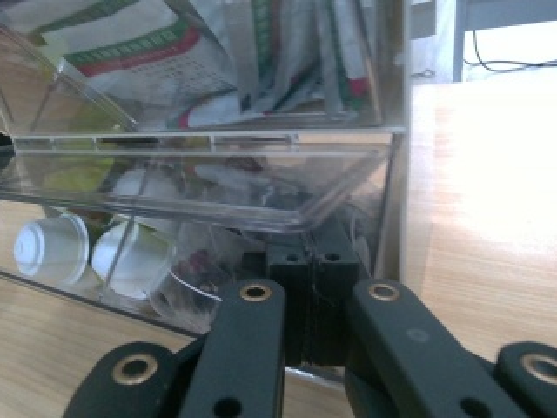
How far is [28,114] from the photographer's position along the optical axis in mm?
217

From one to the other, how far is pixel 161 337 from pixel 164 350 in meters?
0.213

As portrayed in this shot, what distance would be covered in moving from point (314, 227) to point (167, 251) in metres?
0.154

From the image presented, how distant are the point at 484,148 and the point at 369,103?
24.6 cm

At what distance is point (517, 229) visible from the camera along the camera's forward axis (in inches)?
10.16

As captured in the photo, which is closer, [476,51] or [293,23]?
[293,23]

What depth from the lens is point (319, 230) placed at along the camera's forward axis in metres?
0.096

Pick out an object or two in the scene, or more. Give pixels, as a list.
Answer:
- clear two-tier organizer (201, 175)

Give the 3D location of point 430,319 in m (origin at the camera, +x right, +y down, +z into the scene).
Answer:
(0.026, 0.019, 0.065)

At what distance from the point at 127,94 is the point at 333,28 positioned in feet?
0.327

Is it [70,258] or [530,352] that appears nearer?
[530,352]

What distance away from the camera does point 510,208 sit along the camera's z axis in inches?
10.79

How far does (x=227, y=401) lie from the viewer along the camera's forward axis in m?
0.048

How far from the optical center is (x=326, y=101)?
0.470 feet

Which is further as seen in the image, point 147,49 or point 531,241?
point 531,241

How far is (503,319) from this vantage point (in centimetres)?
21.1

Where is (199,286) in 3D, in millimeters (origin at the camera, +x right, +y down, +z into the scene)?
(-37, 36, 174)

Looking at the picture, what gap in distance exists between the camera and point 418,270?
0.229 metres
